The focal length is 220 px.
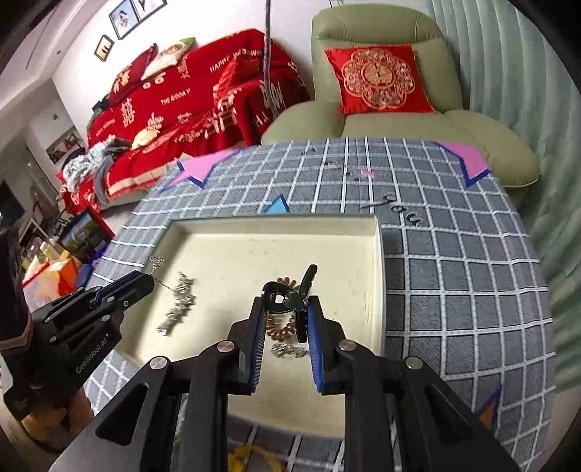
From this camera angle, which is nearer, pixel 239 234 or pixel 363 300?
pixel 363 300

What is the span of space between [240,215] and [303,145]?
24.0cm

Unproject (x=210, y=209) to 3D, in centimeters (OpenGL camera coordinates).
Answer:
(-12.5, 6.5, -35.8)

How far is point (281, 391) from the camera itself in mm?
167

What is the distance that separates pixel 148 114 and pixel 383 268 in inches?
80.88

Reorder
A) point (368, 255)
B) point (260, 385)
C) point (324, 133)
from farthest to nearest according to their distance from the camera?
point (324, 133) > point (368, 255) > point (260, 385)

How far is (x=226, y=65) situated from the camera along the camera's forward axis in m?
1.067

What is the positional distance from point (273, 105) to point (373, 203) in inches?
30.51

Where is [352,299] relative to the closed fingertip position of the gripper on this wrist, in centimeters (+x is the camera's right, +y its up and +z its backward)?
(6.5, -1.3, -7.7)

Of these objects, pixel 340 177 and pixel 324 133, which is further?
pixel 324 133

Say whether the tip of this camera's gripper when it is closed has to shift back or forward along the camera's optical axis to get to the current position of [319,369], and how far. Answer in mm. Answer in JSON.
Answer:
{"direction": "back", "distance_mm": 63}

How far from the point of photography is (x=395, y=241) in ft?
0.768

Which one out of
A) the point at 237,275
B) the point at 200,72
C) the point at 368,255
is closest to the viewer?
the point at 368,255

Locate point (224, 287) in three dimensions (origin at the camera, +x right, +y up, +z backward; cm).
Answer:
(-6.9, -4.5, -25.0)

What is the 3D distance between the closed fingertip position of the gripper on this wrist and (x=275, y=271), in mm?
120

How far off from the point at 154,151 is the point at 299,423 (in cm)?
139.4

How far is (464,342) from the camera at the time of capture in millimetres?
146

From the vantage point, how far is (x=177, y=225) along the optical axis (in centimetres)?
31.5

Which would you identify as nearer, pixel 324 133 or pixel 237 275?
pixel 237 275

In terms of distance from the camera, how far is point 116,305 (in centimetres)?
13.1

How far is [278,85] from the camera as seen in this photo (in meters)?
0.914

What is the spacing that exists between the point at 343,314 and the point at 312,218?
0.360 feet

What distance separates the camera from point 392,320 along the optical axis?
0.184m

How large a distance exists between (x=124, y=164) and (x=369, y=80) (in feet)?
5.166

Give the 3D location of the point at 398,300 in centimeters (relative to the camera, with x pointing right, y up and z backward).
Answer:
(11.0, -5.1, -19.4)

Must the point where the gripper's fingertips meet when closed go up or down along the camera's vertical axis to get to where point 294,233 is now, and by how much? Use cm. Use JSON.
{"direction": "up", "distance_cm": 5.5}

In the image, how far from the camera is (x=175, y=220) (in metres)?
0.312
